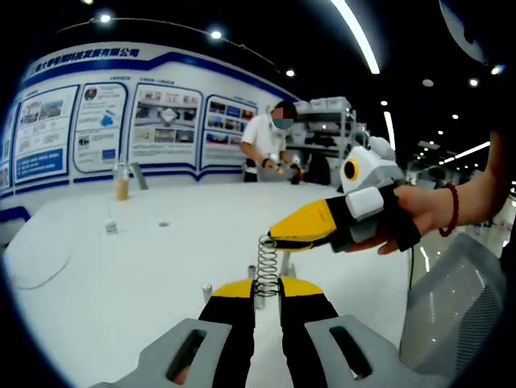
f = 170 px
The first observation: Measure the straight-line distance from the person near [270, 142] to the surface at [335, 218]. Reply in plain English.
Just about 157.4 cm.
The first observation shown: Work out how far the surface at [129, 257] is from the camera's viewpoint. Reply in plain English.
That's 26.4 cm.
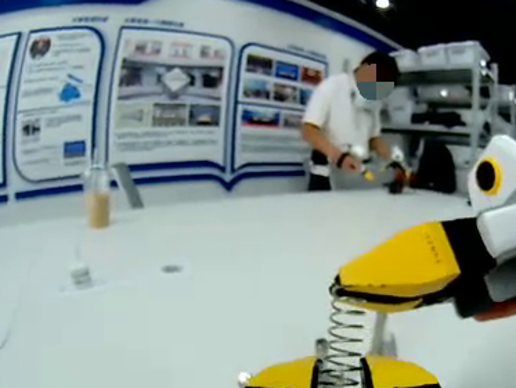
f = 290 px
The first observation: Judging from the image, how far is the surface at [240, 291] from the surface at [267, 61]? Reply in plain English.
Looks like 335.2 cm.
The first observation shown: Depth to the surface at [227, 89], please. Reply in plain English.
220.3 cm, roughly.
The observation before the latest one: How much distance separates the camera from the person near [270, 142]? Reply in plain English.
About 159.5 cm.
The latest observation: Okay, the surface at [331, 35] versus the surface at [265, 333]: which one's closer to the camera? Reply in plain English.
Looks like the surface at [265, 333].
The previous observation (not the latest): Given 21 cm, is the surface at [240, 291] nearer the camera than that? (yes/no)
Yes.
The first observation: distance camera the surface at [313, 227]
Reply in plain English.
About 12.1 cm.
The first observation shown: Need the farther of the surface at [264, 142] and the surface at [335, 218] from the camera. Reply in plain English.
The surface at [264, 142] lies farther out.
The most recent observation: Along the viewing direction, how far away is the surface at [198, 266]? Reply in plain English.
It's 52.1 cm away.
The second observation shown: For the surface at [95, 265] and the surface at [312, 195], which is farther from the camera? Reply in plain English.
The farther one is the surface at [312, 195].
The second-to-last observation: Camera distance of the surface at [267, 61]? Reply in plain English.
Approximately 232.9 cm.
